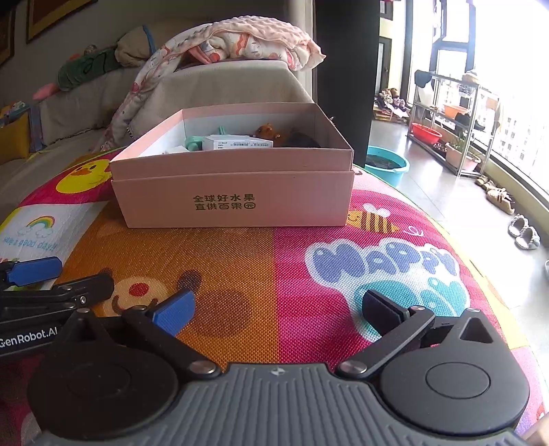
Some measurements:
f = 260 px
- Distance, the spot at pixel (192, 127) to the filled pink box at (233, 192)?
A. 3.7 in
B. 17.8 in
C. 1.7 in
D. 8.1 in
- D. 8.1 in
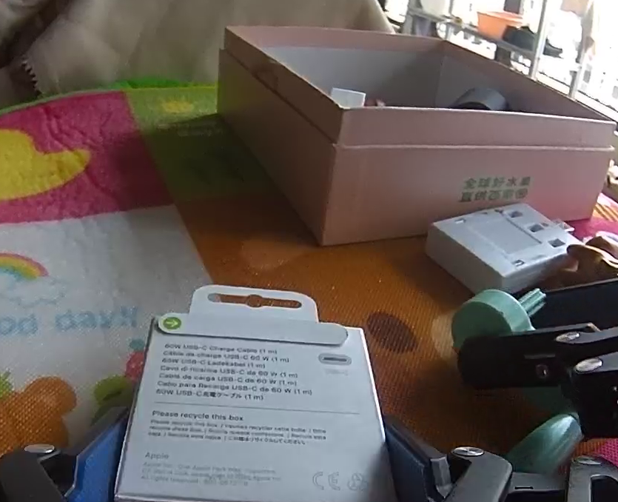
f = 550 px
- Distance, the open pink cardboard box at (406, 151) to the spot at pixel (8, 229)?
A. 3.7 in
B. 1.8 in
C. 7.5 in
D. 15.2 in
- C. 7.5 in
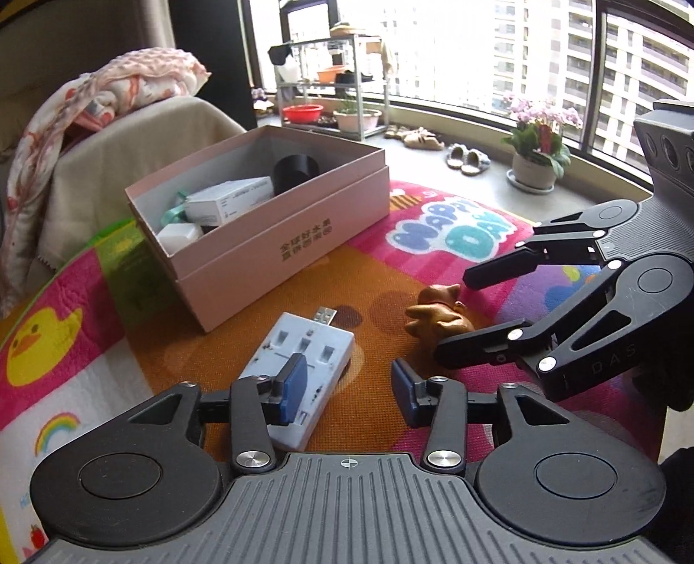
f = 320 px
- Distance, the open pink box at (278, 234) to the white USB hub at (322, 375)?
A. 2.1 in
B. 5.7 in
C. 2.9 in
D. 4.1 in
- D. 4.1 in
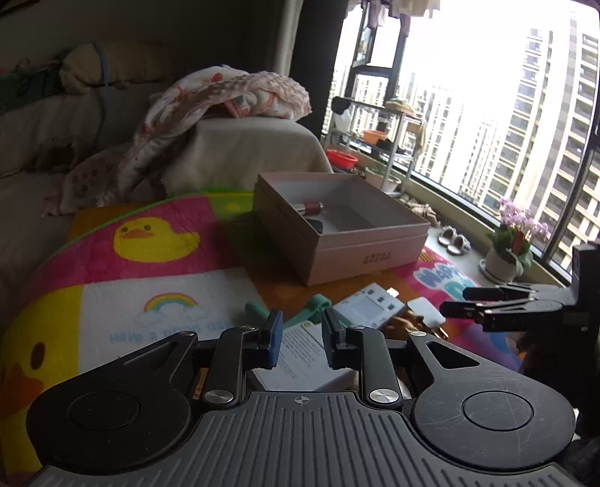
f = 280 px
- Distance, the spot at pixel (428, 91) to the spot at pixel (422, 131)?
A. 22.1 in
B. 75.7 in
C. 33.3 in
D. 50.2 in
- A. 22.1 in
